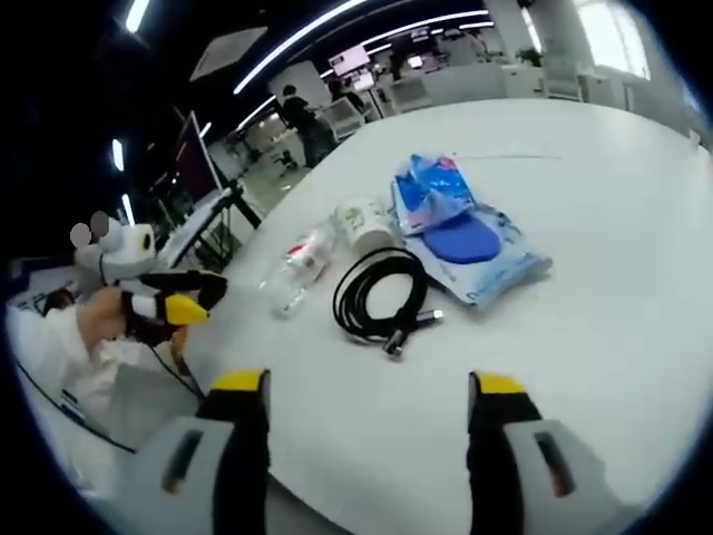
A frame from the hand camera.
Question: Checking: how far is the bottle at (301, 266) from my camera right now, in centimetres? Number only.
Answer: 30.5

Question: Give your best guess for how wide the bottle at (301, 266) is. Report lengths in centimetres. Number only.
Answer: 5.6

